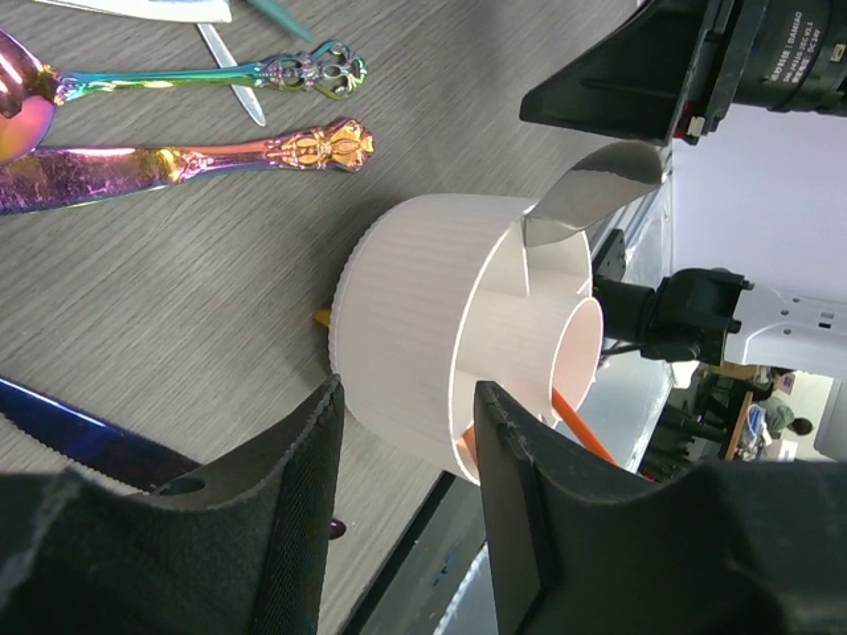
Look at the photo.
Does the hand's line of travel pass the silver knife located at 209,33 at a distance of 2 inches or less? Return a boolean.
False
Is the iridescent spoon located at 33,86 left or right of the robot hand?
Left.
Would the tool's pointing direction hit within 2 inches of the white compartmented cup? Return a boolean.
True
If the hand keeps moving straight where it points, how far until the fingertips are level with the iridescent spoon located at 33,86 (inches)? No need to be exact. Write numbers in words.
Three inches.
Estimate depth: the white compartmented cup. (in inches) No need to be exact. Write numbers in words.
Eight inches.
